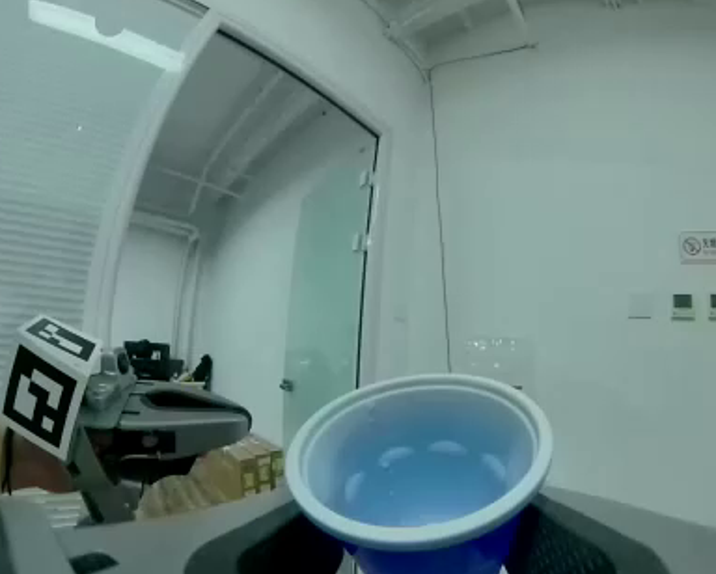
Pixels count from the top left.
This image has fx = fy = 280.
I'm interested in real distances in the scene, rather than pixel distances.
(1) From the spot at pixel [271, 136], how far is the spot at pixel [263, 399]?
Solution: 2.43 metres.
(2) I want to know how far the spot at pixel [271, 136] is from the camera.
Solution: 2.74 metres.
(3) Given the spot at pixel [263, 399] and the spot at pixel [426, 347], return the one closer to the camera.
Solution: The spot at pixel [426, 347].
(4) How far does the spot at pixel [179, 338] lie from the point of view of this shot?
Solution: 3.55 metres.
(5) How far away does the spot at pixel [427, 282] sit from the point where this was shot?
Solution: 1.32 metres.
(6) What's the camera's distance to the spot at pixel [308, 245]?
Solution: 1.84 metres.
